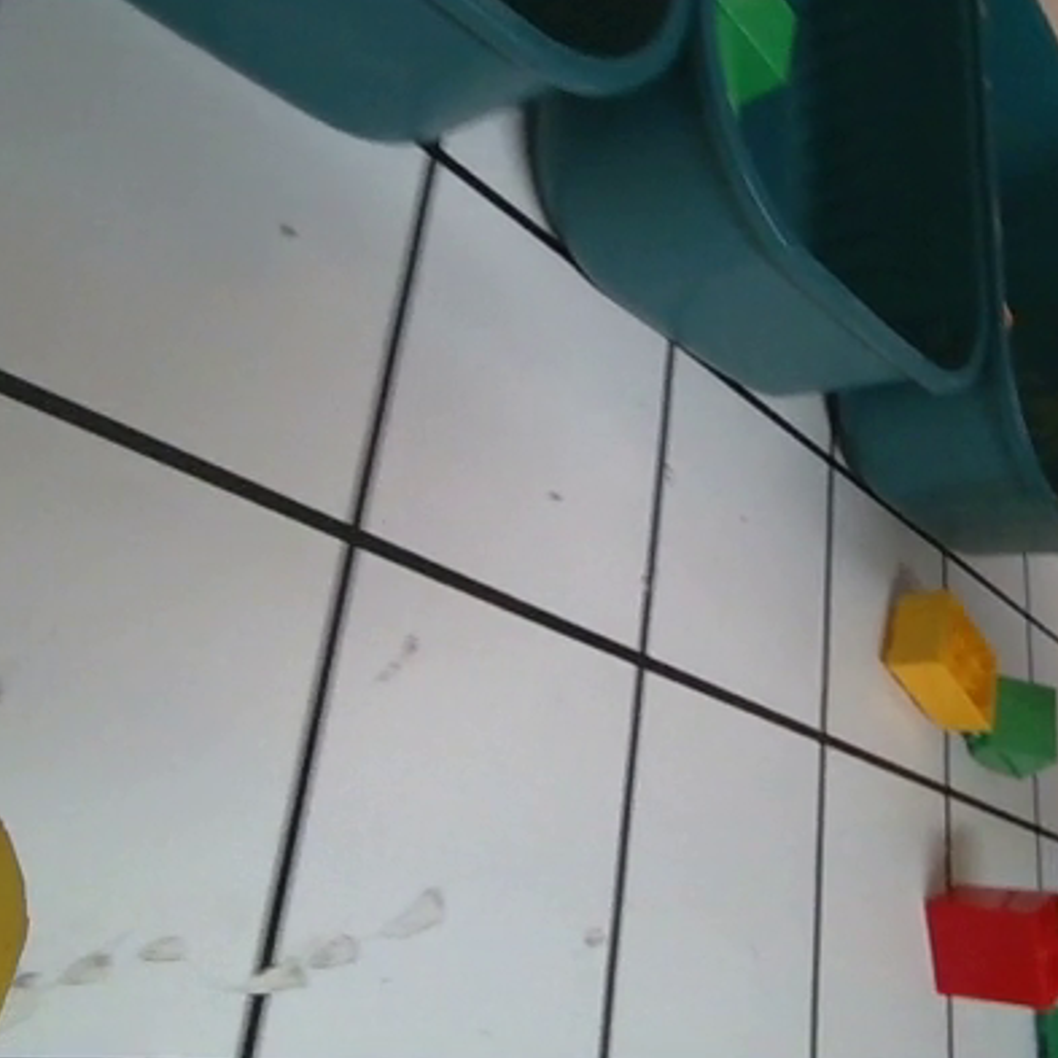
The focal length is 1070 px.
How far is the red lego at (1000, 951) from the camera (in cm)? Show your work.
True size ≈ 3.6 cm
Opposite edges: (1000, 889), (1000, 1000)
Apparent size = 1000 - 889 = 111 px
Depth = focal length * true size / apparent size = 1070 * 3.6 / 111 = 34.7 cm
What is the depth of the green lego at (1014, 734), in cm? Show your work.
True size ≈ 3.8 cm
Opposite edges: (1008, 772), (1024, 682)
Apparent size = sqrt((1024 - 1008)^2 + (772 - 682)^2) = 91 px
Depth = focal length * true size / apparent size = 1070 * 3.8 / 91 = 44.7 cm
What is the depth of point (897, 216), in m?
0.368
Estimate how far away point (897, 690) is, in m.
0.396
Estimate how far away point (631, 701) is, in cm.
28.0
